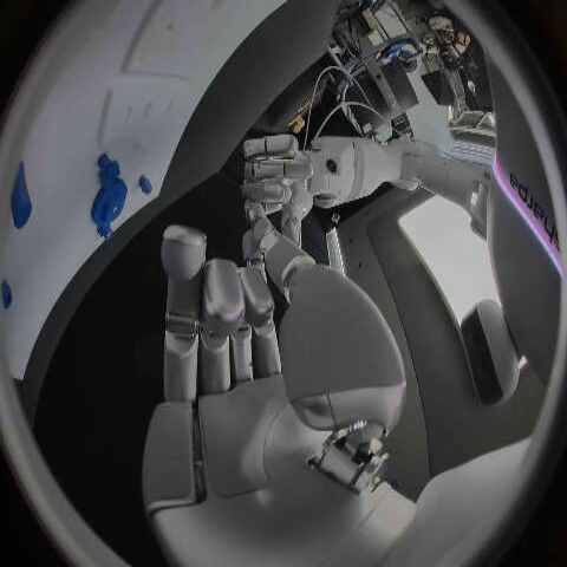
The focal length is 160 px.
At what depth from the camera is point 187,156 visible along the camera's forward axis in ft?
0.956

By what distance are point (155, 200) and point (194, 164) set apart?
14.2 cm

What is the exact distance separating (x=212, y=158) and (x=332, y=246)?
2.185 m

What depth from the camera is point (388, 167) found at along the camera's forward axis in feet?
0.993

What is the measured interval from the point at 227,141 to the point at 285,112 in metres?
0.980

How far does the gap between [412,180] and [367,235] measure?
1.846 meters

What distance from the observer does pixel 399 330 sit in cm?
114.4

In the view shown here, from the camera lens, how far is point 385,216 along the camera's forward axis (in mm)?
1798

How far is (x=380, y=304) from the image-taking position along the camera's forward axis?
4.589 feet

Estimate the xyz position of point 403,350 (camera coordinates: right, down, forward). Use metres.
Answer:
(1.039, 0.450, 1.045)

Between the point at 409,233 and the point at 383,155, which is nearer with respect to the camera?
the point at 383,155

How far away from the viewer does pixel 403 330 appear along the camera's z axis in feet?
3.673

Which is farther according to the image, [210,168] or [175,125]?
[210,168]

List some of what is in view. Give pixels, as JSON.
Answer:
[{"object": "pale curved band", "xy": [519, 201]}]

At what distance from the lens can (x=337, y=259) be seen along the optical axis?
2.165 meters

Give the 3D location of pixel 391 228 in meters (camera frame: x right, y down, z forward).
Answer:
(1.409, -0.551, 1.657)

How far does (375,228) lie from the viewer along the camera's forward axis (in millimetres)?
1863

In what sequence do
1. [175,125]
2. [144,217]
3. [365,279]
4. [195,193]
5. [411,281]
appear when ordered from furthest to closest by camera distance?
[365,279] > [411,281] > [195,193] > [144,217] > [175,125]
